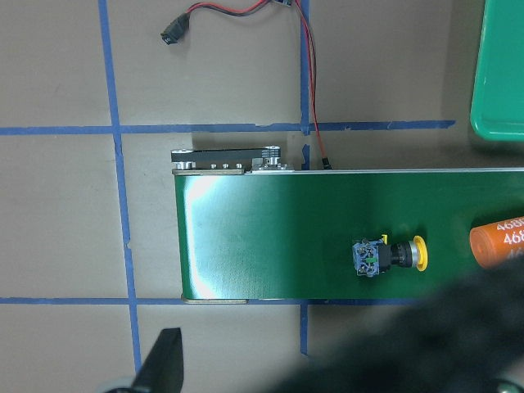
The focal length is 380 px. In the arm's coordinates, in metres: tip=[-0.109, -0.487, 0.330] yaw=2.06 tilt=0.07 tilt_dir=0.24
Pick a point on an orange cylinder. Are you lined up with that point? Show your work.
Orange cylinder: at (497, 241)
Where the gripper would land: (280, 206)
Error right in the picture ≈ 0.226 m
Error up in the picture ≈ -0.037 m
Picture right, in the arm's axes = (cos(yaw), sin(yaw)) = (cos(2.06), sin(2.06)) = (-0.470, 0.883)
Picture up, in the arm's axes = (-sin(yaw), cos(yaw)) = (-0.883, -0.470)
Move = error right * picture right + error up * picture up = 0.226 * (-0.470, 0.883) + (-0.037) * (-0.883, -0.470) = (-0.074, 0.217) m
Goal = tip + move = (-0.109, -0.487) + (-0.074, 0.217) = (-0.183, -0.270) m
Length of the move = sqrt((-0.074)^2 + 0.217^2) = 0.229 m
Lined up (within 0.02 m)? 0.229 >= 0.02, so no
